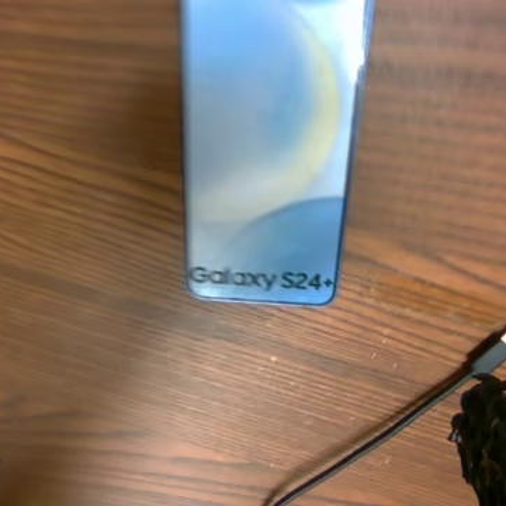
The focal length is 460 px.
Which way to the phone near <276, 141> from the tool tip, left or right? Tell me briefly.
The phone near <276, 141> is positioned to the gripper's right.
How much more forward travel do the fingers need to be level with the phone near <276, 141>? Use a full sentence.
Moving straight along its axis, the tool tip reaches the level of the phone near <276, 141> after 13.0 centimeters.
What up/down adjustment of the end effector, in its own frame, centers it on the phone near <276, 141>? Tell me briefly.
You'd move 2.9 centimeters up.
